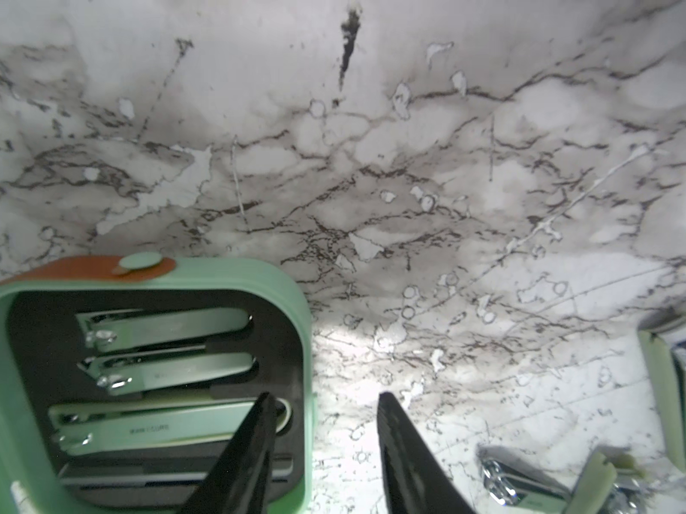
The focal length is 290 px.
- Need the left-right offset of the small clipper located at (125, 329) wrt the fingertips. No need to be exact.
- 7 centimetres to the left, roughly.
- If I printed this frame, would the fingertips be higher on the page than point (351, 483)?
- Yes.
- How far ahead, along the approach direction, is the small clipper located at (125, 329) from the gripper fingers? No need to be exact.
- The small clipper located at (125, 329): 1 centimetre.
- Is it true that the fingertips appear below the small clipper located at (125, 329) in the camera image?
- Yes.
